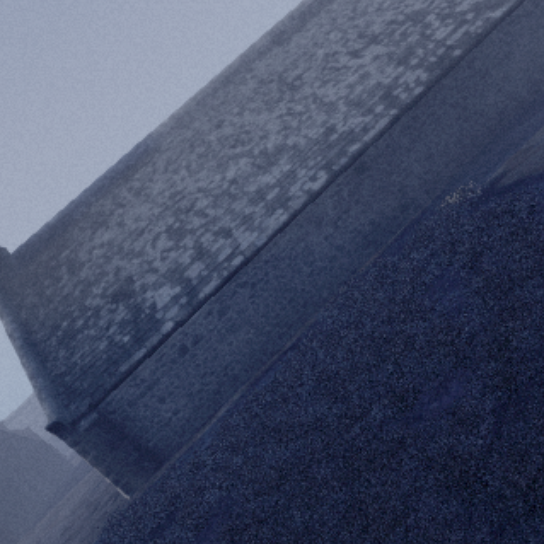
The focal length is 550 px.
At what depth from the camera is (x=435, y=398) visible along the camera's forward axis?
6654mm

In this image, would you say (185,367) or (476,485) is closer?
(476,485)

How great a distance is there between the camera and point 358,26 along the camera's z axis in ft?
74.9

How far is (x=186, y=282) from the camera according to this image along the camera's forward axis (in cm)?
1843

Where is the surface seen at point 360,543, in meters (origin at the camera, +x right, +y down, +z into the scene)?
(0.80, 2.47, 4.64)

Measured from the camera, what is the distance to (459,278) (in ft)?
31.0

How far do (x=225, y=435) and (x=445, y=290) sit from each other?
5.69 meters

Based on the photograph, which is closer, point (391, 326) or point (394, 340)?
point (394, 340)

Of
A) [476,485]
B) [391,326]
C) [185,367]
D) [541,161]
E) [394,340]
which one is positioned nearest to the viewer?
[476,485]

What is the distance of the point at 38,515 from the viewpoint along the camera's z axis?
34.8 meters

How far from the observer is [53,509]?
31.3 meters

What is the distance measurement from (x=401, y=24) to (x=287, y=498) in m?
19.9

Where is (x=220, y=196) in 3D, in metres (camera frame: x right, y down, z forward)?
(-1.67, -2.51, 20.13)

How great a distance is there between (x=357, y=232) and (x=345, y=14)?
10.6 meters

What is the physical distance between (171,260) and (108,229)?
376cm

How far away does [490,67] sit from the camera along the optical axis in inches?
767

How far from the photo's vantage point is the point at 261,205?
62.4 feet

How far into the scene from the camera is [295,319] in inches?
716

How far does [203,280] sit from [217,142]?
6.53 meters

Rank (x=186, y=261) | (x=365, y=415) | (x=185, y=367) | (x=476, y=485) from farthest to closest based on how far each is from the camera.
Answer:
1. (x=186, y=261)
2. (x=185, y=367)
3. (x=365, y=415)
4. (x=476, y=485)

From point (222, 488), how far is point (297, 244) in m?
9.82

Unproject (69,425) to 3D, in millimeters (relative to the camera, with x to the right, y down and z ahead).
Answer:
(-5979, 4703, 16886)

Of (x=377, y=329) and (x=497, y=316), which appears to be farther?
(x=377, y=329)
